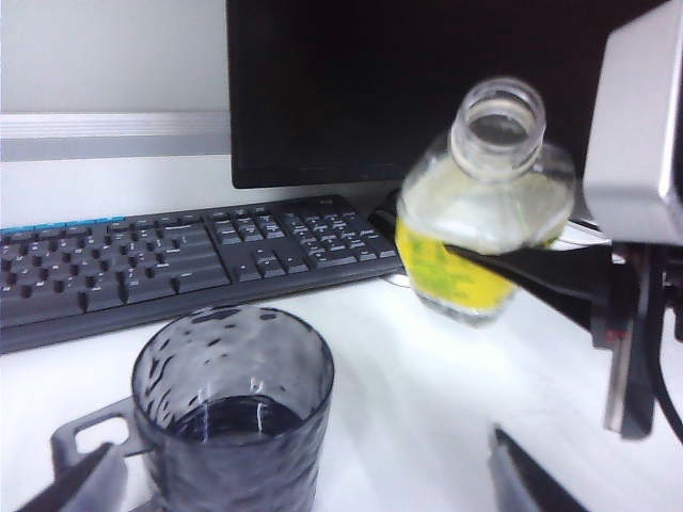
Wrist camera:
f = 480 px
**How do the spot at (463,159) and the spot at (107,322) compare, which is closer to the camera?
[1] the spot at (107,322)
[2] the spot at (463,159)**
2

**I'm trying to tell which is farther from the camera, the spot at (593,290) or the spot at (356,159).
[1] the spot at (593,290)
[2] the spot at (356,159)**
2

**How much distance separates the camera from the spot at (646,285)?
[1] 2.1 inches
[2] 7.1 inches
[3] 3.8 inches**
2

**Distance from the spot at (381,79) to the spot at (593,290)?
[1] 27.2 inches
[2] 15.9 inches
[3] 9.3 inches**
3

